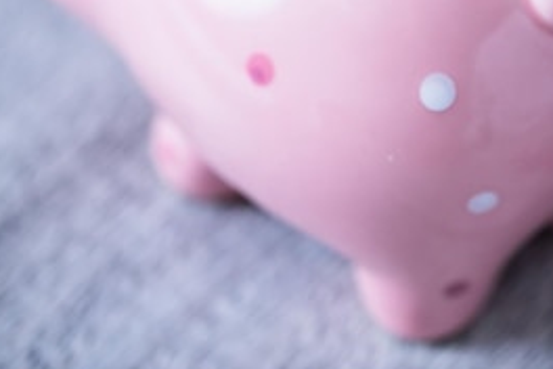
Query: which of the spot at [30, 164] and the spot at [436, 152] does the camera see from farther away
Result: the spot at [30, 164]
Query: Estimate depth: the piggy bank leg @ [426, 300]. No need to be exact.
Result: roughly 494 mm
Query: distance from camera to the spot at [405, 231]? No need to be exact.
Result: roughly 478 mm
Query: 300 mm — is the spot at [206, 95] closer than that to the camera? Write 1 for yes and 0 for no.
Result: 0
